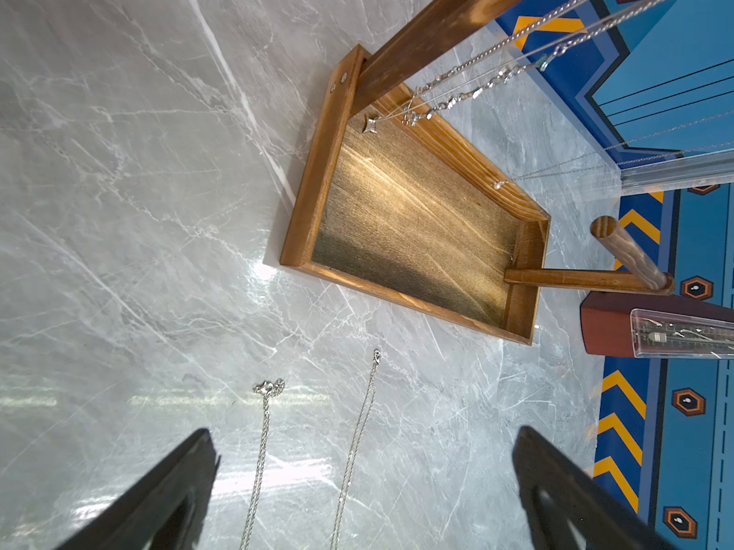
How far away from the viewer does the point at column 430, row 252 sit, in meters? That's 0.304 m.
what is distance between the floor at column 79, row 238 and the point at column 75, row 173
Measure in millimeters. Around 31 mm, point to point.
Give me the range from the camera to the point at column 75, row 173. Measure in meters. It's roughly 0.155 m from the lens.
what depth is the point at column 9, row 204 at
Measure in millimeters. Depth: 143 mm.
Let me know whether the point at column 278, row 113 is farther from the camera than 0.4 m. no
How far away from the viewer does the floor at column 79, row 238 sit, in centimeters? Its depth is about 15.7 cm.
